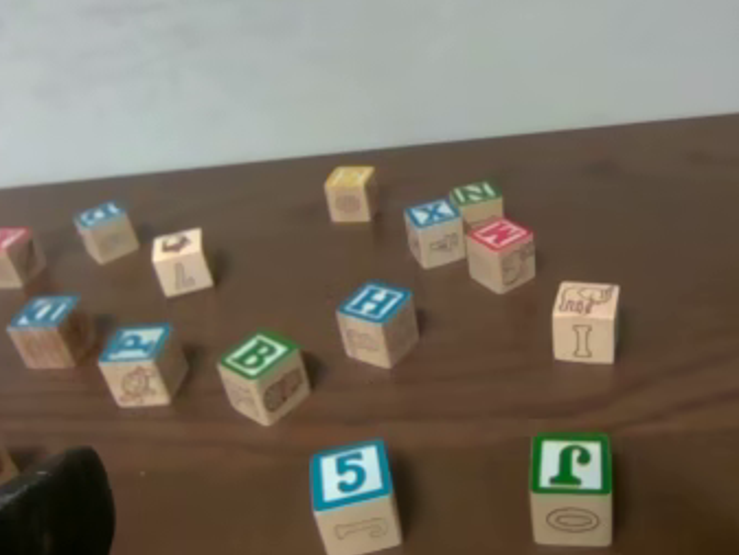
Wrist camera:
**From the wrist camera, does the pale picture cube located at <259, 365> show up left or right of the gripper?**
Left.

**Would moving the gripper 50 centimetres in its pointing direction leave it still before the pale picture cube located at <259, 365>? Write 1 for yes and 0 for no.**
0

